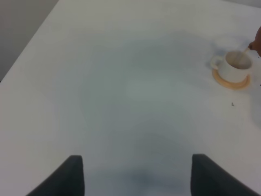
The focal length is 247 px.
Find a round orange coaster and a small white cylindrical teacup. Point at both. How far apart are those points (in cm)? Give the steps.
Round orange coaster: pixel (234, 85), depth: about 47.8 cm
Small white cylindrical teacup: pixel (236, 66), depth: about 48.5 cm
Gap across the image: about 4.0 cm
Depth gap = 48.5 - 47.8 = 0.7 cm
Straight-line distance = sqrt(gap across the image^2 + depth gap^2) = sqrt(4.0^2 + 0.7^2) = 4.1 cm
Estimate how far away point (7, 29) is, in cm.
81.6
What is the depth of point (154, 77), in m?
0.489
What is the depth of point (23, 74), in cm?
47.6
